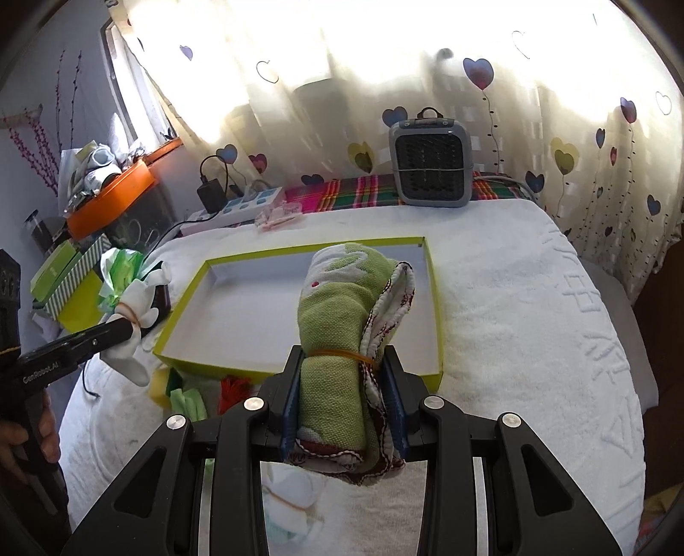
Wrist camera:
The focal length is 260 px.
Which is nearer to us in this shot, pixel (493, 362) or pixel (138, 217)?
Pixel (493, 362)

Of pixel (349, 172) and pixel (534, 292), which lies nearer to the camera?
Pixel (534, 292)

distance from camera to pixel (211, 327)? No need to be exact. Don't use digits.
Eleven inches

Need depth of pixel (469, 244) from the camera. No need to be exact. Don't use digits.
Eleven inches

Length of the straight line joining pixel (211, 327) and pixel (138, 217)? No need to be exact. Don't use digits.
Twenty inches

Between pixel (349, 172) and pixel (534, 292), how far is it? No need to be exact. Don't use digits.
Sixteen inches

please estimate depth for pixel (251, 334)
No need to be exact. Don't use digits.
Ten inches

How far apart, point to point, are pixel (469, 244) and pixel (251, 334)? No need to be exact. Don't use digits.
Ten inches

